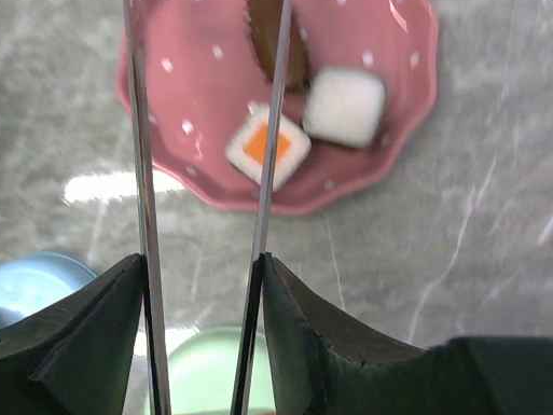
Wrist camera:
left or right from the fingertips to the orange-topped square ... Right.
distance from camera to the orange-topped square ... 24.9 centimeters.
axial distance tip to the pink plate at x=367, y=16 ... 18.5 centimeters.
